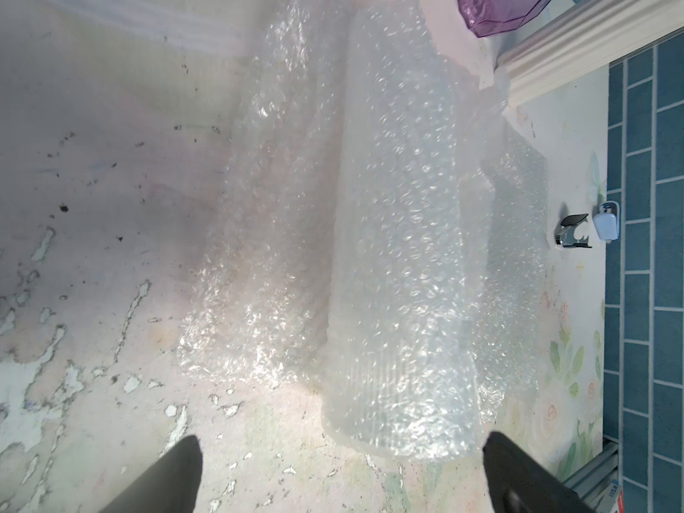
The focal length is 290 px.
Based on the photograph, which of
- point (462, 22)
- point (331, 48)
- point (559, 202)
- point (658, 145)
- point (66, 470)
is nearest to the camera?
point (66, 470)

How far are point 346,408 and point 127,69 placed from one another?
0.21 m

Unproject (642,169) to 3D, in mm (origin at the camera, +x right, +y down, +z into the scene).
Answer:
(576, -155, 556)

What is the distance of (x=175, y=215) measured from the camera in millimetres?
168

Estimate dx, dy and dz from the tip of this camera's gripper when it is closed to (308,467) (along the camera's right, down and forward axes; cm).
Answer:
(-2.5, 9.0, 11.1)

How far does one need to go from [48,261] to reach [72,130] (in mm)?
62

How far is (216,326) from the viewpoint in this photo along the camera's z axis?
6.93 inches

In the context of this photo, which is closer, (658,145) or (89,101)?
(89,101)

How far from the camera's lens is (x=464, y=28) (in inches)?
12.59

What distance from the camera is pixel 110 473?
0.478 feet

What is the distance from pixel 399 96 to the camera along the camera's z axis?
170 mm

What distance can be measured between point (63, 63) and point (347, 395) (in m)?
0.21

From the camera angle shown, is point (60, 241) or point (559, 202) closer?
point (60, 241)

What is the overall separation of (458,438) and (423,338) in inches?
2.03

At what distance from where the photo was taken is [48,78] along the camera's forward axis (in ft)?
0.47

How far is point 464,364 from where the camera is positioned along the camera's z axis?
15.7 centimetres

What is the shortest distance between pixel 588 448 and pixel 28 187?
76.4 cm

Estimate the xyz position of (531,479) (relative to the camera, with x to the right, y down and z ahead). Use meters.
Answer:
(0.047, 0.051, 0.067)

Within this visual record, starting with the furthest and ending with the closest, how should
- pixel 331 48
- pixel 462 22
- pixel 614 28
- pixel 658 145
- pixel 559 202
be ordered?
pixel 658 145 → pixel 559 202 → pixel 462 22 → pixel 614 28 → pixel 331 48

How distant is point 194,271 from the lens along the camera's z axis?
17.1 cm

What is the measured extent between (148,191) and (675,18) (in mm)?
417

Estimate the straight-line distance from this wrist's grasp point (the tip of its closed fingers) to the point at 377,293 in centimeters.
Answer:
7.5

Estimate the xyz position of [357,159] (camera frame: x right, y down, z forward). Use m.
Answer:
(0.009, -0.052, 0.171)

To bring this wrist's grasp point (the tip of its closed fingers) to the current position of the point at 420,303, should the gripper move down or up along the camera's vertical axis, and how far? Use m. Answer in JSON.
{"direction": "up", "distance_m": 0.031}

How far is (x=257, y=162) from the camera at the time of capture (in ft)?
0.63

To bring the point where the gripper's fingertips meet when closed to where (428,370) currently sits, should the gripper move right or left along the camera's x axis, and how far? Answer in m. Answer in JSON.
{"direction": "right", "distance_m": 0.044}
